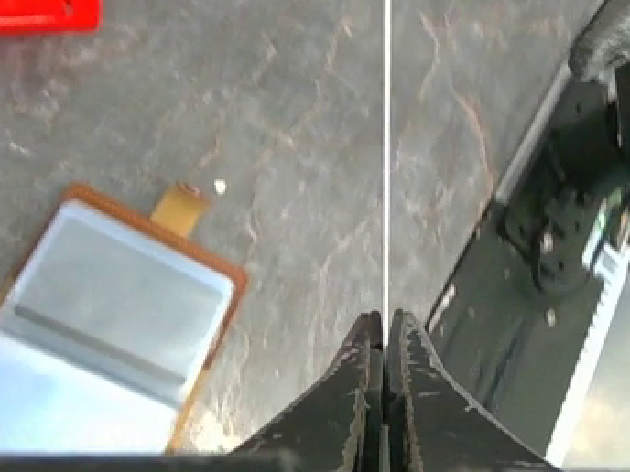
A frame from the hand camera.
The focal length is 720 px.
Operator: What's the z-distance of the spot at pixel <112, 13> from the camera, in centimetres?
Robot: 42.2
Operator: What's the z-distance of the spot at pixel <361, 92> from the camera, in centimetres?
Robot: 48.5
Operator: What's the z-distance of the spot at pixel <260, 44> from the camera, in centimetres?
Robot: 46.1
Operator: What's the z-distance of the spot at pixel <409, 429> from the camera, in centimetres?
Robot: 8.4
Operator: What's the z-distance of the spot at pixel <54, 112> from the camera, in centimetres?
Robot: 39.0
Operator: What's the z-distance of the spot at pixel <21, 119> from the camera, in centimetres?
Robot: 38.1
